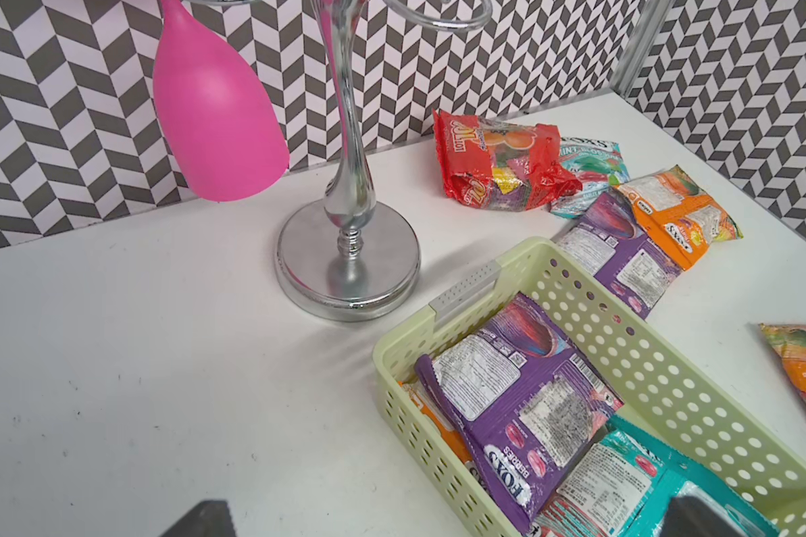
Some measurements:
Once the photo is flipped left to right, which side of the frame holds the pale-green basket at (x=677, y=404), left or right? left
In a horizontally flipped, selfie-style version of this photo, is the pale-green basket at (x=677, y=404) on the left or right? left
